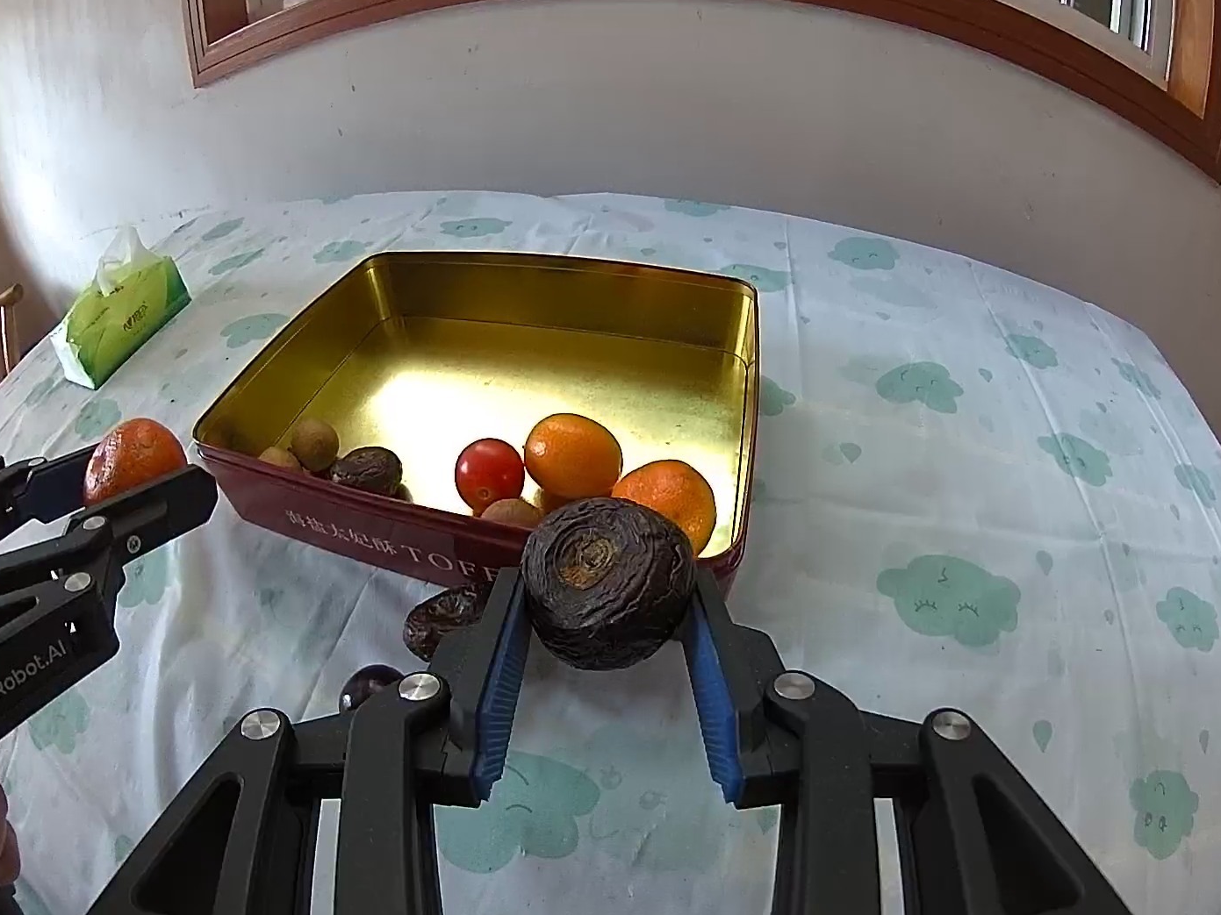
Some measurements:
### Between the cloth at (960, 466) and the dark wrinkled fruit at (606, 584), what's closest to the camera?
The dark wrinkled fruit.

